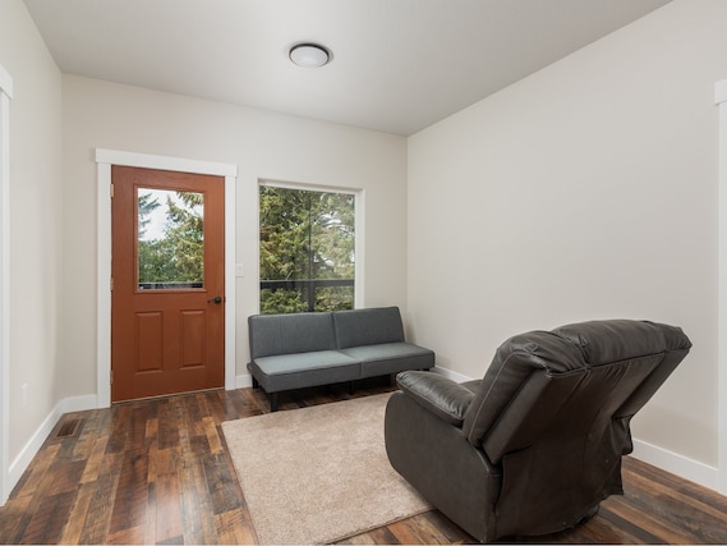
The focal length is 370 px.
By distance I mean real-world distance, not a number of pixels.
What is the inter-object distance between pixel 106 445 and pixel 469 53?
3.73 meters

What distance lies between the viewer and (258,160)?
3.66 metres

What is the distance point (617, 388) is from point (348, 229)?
128 inches

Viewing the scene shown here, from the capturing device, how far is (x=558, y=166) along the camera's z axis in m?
2.85

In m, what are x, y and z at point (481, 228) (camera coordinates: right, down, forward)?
(1.10, -0.42, 3.53)

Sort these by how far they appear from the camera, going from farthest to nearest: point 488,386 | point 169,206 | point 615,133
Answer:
point 169,206 > point 615,133 > point 488,386

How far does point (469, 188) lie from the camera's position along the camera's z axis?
12.0 feet

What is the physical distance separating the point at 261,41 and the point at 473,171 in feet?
7.10

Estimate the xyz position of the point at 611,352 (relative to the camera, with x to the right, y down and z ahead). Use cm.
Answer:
(87, 28, 135)

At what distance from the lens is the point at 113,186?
3052 millimetres

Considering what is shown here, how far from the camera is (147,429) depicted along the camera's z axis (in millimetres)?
2645

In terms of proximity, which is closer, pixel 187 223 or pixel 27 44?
pixel 27 44

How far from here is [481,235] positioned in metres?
3.53

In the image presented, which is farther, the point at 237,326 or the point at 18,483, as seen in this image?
the point at 237,326

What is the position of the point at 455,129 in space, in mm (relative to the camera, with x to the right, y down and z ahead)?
(932, -1466, 3825)

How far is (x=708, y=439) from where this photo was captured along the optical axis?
2122 mm

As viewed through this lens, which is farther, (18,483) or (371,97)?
(371,97)

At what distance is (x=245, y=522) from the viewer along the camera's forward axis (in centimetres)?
170

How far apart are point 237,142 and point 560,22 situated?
2753 mm

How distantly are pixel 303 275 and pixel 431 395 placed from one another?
2.65 meters

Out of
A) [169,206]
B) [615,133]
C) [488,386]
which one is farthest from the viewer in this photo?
[169,206]

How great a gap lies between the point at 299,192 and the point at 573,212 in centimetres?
261

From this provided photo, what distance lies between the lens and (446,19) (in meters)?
2.37
